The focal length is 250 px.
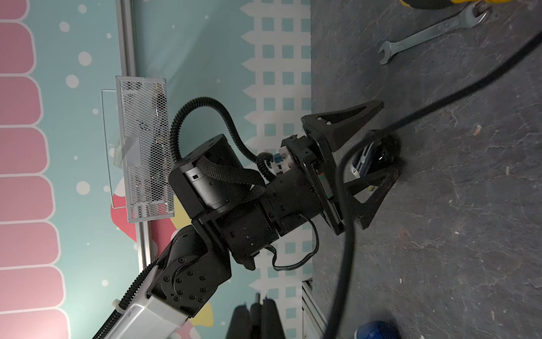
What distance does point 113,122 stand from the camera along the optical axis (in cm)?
58.5

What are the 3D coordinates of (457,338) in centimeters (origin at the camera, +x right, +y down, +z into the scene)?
(18.1, 15.5, 25.6)

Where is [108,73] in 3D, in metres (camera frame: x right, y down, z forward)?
(-0.385, -0.209, 0.580)

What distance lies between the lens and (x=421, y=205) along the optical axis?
298 millimetres

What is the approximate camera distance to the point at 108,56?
57.8cm

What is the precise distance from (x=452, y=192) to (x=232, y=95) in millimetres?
514

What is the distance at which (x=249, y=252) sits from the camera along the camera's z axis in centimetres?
27.3

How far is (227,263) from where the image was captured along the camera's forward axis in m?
0.26

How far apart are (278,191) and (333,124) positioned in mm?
84

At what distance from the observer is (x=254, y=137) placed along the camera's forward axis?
0.67m

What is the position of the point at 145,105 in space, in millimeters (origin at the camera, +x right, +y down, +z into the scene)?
(-237, -112, 464)

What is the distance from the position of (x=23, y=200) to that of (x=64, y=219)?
0.10 m

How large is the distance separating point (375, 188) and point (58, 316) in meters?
0.80

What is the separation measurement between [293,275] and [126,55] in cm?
66.7

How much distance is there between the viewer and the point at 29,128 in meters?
0.55

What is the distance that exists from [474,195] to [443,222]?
4.3 centimetres

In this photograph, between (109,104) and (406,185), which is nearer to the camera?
(406,185)

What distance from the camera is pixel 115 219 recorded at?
606 mm

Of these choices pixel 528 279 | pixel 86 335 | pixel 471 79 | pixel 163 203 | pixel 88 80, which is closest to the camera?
pixel 528 279

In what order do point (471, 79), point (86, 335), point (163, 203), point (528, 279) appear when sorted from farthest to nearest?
point (86, 335) > point (163, 203) > point (471, 79) > point (528, 279)

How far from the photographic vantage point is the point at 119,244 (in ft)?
2.01

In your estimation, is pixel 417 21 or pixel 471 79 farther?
pixel 417 21

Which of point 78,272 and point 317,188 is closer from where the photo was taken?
point 317,188
